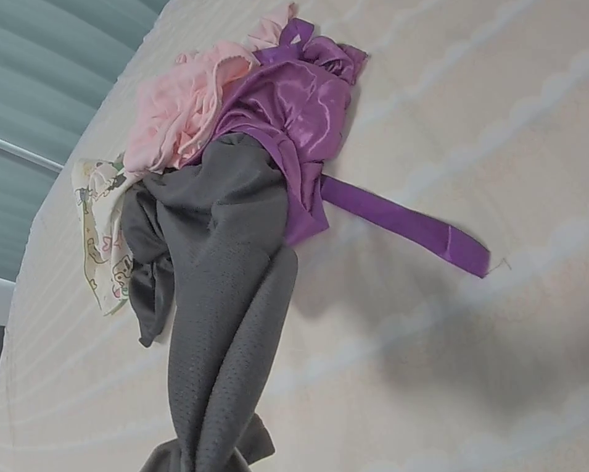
distance from camera to the surface at <436, 67> (centimetres)	24.2
depth to the surface at <425, 25> (centimetres)	26.1
the surface at <217, 121> depth (centimetres)	28.4
the surface at <58, 57> compared to the surface at <398, 117>, nearer	surface at <398, 117>
the surface at <131, 366> vs the surface at <428, 400> farther	surface at <131, 366>
